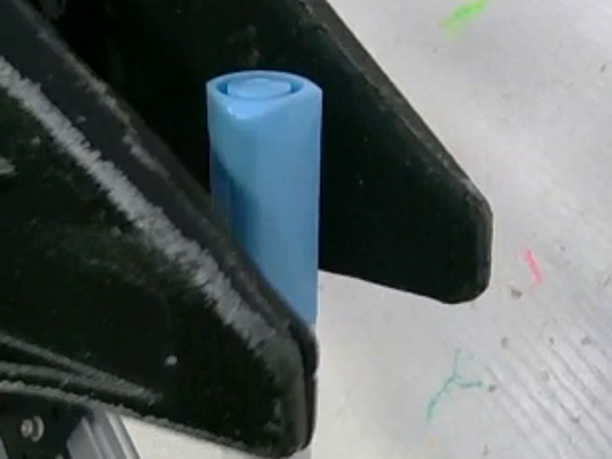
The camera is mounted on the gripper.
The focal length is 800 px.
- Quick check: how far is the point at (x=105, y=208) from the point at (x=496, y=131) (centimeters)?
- roughly 22.6 cm
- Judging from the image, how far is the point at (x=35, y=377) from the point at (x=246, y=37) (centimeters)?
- It comes to 5.1 cm.
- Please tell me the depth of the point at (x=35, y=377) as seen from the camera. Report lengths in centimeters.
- The point at (x=35, y=377) sits about 8.2 cm away.
